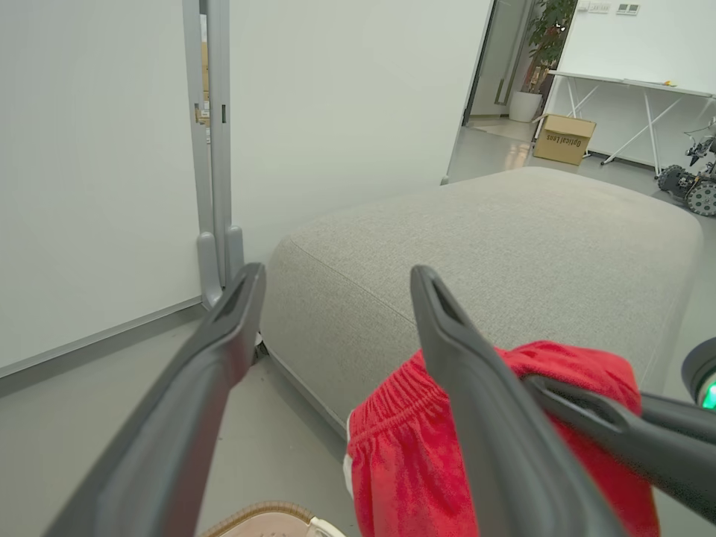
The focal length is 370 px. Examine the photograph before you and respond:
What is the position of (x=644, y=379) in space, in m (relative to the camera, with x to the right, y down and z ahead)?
(0.318, 0.123, 0.425)

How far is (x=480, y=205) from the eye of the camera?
748 millimetres

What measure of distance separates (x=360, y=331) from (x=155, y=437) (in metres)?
0.435

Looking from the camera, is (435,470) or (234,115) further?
(234,115)

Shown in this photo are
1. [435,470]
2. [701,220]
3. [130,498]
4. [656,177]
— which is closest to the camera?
[130,498]

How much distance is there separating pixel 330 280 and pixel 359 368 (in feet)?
0.427

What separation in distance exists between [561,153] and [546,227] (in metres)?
3.041

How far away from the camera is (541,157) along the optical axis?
3.327 metres

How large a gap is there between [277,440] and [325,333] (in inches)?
10.09

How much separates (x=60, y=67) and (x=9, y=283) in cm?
35.0

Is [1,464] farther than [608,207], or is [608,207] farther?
[608,207]

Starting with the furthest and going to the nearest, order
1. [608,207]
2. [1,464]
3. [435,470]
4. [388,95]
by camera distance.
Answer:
[388,95], [608,207], [1,464], [435,470]

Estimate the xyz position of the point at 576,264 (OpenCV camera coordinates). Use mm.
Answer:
(333, -7, 583)

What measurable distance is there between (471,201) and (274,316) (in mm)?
454

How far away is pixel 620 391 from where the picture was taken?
0.124 m

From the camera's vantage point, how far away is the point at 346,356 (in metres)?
0.507

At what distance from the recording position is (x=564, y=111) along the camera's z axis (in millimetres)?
3498

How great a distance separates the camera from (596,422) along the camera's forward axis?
12.0cm

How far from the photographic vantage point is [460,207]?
2.355 ft

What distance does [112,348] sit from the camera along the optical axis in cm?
74.5

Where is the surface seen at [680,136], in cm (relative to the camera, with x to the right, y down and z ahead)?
(257.0, -105.5, 298.2)

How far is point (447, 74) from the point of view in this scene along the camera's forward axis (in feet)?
3.834

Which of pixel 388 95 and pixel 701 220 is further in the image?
pixel 701 220
